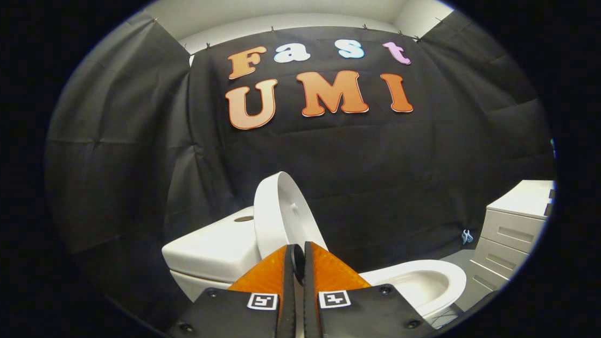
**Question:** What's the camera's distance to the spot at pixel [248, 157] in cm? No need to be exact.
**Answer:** About 104 centimeters.

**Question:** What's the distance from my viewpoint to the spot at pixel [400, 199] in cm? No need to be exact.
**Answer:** About 94 centimeters.

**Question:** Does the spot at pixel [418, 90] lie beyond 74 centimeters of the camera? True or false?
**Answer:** True.

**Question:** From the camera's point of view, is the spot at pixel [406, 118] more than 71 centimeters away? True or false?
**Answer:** True.

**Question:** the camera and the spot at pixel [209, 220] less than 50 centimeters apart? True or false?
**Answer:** False.

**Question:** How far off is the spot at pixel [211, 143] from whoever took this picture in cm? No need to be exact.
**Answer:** About 109 centimeters.

